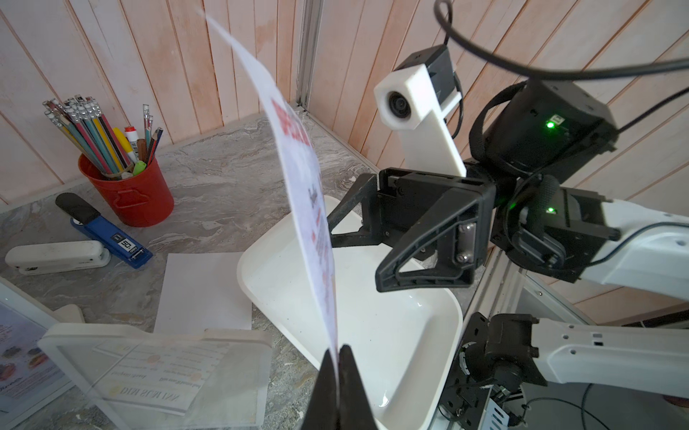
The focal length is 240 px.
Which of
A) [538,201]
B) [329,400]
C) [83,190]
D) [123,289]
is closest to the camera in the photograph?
[329,400]

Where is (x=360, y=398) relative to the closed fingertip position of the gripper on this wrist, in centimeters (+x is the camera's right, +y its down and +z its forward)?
(0.6, -0.4, -2.8)

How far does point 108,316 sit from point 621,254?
598mm

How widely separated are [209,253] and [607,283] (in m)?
0.524

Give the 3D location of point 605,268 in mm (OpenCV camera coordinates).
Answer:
(228, 39, 206)

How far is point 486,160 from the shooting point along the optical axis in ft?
0.679

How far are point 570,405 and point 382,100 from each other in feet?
2.053

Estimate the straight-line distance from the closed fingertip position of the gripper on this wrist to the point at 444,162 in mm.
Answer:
144

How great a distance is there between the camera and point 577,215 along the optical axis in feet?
0.671

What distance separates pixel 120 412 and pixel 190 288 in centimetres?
17.0

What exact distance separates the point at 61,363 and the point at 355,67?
2.304 ft

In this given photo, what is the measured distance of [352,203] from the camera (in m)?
0.195

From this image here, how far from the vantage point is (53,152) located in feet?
1.384

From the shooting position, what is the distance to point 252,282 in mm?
392

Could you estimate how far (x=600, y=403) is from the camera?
45.9 cm

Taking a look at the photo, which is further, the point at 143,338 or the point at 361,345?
the point at 361,345

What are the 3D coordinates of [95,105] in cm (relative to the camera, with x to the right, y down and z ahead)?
(-33.3, -14.7, 33.0)

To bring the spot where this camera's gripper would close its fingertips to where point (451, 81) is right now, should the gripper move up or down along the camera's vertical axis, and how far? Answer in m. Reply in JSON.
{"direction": "up", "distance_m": 0.133}

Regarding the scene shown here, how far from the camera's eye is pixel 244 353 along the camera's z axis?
20.5cm

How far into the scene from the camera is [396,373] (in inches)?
15.80

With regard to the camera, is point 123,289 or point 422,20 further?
point 422,20

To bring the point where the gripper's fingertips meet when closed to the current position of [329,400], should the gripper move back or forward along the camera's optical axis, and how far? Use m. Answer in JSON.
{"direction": "back", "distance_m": 0.028}

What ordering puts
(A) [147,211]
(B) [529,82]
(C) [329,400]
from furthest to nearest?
(A) [147,211], (B) [529,82], (C) [329,400]

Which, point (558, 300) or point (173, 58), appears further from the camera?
point (558, 300)

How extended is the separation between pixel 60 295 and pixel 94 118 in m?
0.247

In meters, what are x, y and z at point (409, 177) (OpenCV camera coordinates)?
(0.056, -0.031, 0.189)

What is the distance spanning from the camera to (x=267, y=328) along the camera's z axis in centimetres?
39.4
